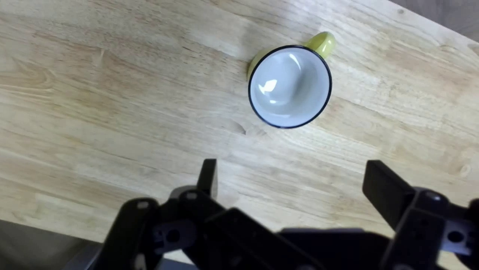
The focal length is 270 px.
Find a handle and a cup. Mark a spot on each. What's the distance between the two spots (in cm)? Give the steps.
Handle: pixel (322, 43), depth ≈ 31.4 cm
Cup: pixel (290, 85), depth ≈ 39.1 cm
Difference in the image plane ≈ 4.0 cm
Depth difference = 39.1 - 31.4 = 7.7 cm
Distance = sqrt(difference in the image plane^2 + depth difference^2) = sqrt(4.0^2 + 7.7^2) = 8.7 cm
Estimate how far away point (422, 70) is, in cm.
40.2
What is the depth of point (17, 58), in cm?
36.5
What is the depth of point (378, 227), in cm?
51.0
